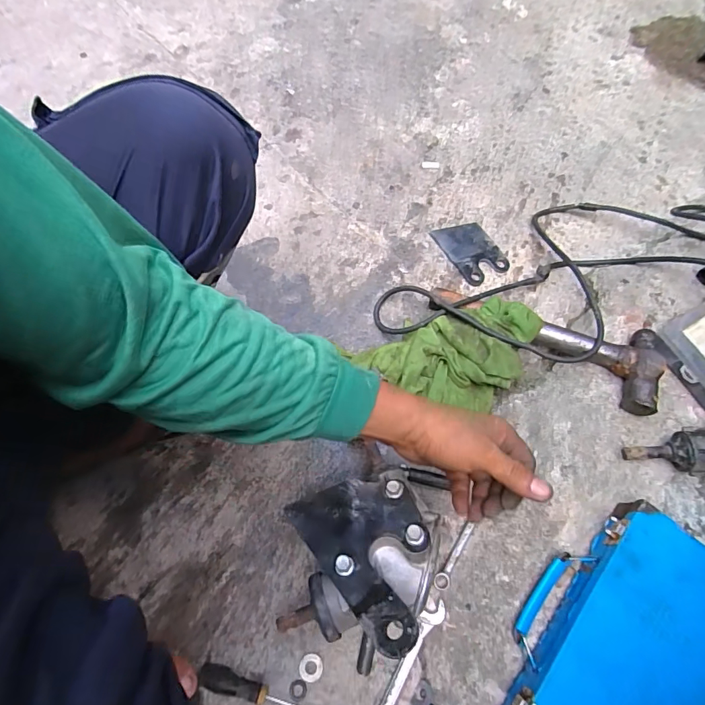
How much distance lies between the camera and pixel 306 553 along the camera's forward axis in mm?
546

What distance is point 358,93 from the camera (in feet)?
2.895

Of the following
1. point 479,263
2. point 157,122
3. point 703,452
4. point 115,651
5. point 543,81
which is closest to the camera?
point 115,651

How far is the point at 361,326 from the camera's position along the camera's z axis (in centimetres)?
67.7

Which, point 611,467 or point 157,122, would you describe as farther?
point 611,467

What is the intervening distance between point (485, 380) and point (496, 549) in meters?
0.216

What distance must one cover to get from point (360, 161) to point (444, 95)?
0.261 meters

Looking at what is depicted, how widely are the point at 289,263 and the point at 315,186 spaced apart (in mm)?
171

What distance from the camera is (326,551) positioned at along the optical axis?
0.442 m

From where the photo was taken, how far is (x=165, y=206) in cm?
31.9

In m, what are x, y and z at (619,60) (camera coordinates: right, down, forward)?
(0.606, -0.663, 0.992)

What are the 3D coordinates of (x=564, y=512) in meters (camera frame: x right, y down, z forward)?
(0.270, 0.204, 0.555)

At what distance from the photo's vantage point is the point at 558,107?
35.99 inches

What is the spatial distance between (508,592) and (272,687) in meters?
0.291

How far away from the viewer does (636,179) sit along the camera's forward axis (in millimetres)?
832

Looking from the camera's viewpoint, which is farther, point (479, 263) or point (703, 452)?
point (479, 263)

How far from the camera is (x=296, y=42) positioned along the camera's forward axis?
95.3 centimetres

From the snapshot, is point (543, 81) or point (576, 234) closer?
point (576, 234)

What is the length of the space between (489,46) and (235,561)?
1.141 meters

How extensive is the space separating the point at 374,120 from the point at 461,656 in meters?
0.882

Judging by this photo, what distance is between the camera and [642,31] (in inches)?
41.28

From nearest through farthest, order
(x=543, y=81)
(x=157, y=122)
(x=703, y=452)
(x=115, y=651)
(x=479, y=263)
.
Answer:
(x=115, y=651) → (x=157, y=122) → (x=703, y=452) → (x=479, y=263) → (x=543, y=81)

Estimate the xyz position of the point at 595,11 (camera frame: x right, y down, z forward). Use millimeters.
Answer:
(581, -818, 1047)
